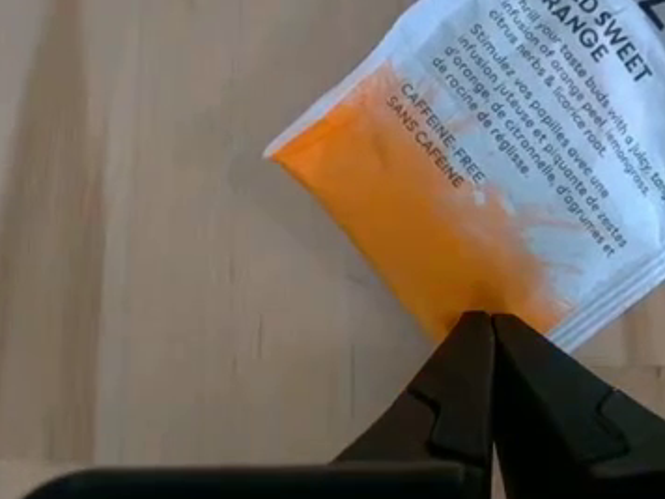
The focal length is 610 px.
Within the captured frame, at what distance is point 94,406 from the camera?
0.389ft

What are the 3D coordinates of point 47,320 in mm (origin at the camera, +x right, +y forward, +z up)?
(-51, 122, -13)

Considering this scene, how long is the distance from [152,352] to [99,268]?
1.8 centimetres

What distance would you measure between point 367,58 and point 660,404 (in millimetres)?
74

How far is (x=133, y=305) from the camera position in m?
0.12

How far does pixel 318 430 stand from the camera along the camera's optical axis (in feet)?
0.35

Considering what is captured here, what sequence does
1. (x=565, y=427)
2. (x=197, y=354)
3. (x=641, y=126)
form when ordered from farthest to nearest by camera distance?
(x=197, y=354)
(x=641, y=126)
(x=565, y=427)

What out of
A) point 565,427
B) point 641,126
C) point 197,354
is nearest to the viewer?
point 565,427

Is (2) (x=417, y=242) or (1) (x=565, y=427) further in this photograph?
(2) (x=417, y=242)

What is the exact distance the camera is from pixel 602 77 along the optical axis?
3.56 inches

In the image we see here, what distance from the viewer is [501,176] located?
0.313 feet

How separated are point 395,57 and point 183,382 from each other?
0.221ft

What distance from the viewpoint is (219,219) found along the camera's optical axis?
11.2 centimetres

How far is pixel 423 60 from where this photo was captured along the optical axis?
0.10m

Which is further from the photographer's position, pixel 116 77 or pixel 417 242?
pixel 116 77

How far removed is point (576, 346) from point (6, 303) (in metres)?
0.10

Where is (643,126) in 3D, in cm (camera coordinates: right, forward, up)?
(4.9, 9.0, 2.0)

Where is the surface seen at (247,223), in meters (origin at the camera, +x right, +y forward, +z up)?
(-0.014, 0.110, 0.005)

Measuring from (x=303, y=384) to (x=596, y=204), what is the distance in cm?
5.7

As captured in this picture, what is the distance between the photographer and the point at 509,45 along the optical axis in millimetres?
93

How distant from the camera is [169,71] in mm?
118

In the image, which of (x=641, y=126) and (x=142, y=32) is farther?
(x=142, y=32)
